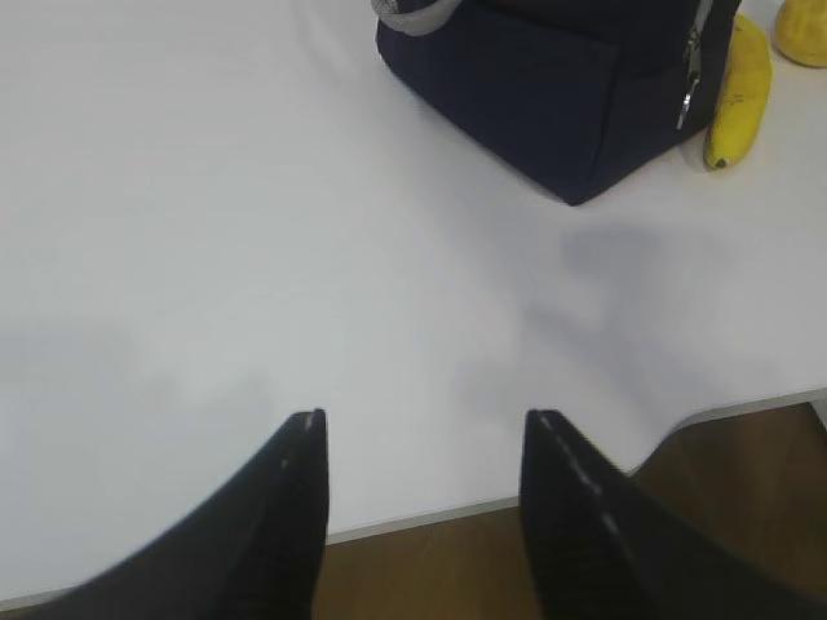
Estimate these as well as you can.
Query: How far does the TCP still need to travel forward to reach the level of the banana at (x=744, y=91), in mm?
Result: around 286 mm
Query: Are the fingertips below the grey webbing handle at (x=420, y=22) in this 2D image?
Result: yes
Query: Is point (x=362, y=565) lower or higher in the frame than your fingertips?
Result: lower
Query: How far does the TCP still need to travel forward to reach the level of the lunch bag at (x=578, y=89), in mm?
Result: around 215 mm
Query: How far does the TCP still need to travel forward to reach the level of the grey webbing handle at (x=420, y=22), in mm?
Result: around 266 mm
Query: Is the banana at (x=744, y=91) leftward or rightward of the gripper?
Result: right
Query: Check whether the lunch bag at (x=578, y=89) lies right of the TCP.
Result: yes
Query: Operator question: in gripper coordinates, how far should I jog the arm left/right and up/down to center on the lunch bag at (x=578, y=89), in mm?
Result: 74 mm right, then 56 mm up
